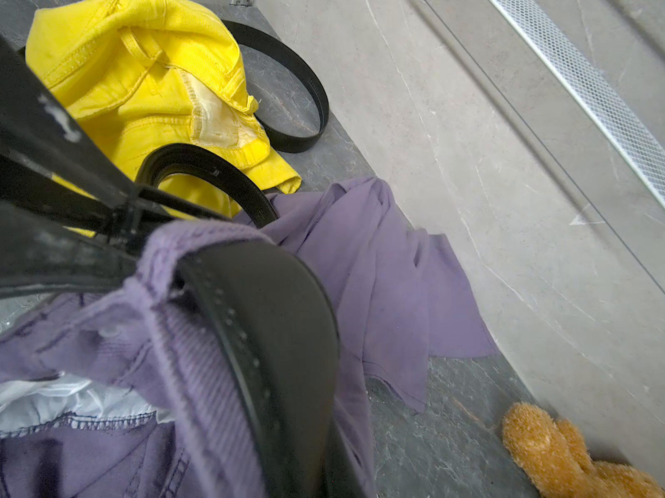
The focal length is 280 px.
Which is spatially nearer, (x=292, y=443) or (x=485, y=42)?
(x=292, y=443)

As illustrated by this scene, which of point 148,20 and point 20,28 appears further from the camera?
point 20,28

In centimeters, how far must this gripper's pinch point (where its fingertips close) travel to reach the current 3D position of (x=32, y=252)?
8.6

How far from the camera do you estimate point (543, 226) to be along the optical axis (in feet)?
1.483

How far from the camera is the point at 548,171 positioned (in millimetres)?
423

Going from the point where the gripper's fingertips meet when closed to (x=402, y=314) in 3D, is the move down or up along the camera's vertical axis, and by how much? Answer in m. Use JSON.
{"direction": "down", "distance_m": 0.040}

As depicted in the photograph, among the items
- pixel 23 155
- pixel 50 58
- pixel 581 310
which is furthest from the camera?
pixel 581 310

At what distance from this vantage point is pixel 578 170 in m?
0.405

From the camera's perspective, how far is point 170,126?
297mm

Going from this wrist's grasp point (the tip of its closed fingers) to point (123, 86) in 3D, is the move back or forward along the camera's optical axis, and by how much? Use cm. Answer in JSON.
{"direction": "forward", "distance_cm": 18.3}

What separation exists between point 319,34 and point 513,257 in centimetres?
53.0

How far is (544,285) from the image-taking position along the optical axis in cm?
48.0

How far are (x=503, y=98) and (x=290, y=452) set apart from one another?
1.653 feet

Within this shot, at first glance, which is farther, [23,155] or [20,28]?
[20,28]

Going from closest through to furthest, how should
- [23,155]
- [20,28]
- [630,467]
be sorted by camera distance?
[23,155] < [20,28] < [630,467]

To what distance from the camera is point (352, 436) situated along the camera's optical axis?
11.92 inches

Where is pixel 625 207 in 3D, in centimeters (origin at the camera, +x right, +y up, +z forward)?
(36.6, 4.9, 39.2)

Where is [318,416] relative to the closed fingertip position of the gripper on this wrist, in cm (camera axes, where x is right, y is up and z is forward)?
(0.5, 1.3, -2.7)

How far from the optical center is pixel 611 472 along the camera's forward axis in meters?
0.480

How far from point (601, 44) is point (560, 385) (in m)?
0.477

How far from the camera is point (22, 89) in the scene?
0.053 metres

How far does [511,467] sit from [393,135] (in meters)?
0.540

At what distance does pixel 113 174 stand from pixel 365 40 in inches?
22.01

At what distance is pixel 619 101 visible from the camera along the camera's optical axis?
340 millimetres

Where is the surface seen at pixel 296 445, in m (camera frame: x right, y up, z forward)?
(-0.008, -0.038, 0.057)

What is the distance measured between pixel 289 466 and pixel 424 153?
53.3 cm

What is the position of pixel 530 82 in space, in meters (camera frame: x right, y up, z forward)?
(0.260, 0.207, 0.400)
